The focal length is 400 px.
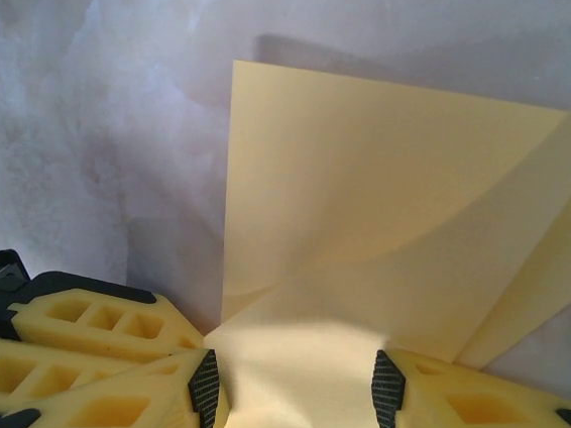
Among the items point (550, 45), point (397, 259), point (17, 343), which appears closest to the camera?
point (550, 45)

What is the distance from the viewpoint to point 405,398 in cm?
7.5

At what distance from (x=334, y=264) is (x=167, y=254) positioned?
0.067m

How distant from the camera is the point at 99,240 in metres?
0.165

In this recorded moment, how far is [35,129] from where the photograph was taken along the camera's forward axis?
18.0 centimetres

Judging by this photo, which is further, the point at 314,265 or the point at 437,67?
the point at 314,265

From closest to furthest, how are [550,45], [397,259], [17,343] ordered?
1. [550,45]
2. [397,259]
3. [17,343]

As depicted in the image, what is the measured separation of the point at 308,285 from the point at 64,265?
147 millimetres

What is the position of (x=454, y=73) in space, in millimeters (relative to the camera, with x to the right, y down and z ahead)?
(30, -25, 70)

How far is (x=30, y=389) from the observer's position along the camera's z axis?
3.65 inches

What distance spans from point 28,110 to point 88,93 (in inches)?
2.16

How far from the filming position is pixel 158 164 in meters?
0.129

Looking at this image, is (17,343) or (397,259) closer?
(397,259)

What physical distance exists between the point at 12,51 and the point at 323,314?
0.179m

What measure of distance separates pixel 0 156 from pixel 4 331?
0.462 feet

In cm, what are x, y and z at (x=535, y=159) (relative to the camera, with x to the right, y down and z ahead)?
(4.2, -0.9, 6.5)

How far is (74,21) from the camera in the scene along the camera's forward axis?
0.142m

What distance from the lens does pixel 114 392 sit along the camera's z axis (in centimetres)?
7.1

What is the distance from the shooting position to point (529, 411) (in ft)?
0.201

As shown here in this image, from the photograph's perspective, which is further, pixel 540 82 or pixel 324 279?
pixel 324 279

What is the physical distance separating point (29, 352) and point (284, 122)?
88 millimetres

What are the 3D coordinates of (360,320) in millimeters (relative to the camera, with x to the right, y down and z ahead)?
(18, 25, 93)

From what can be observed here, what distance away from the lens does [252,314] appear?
112 mm
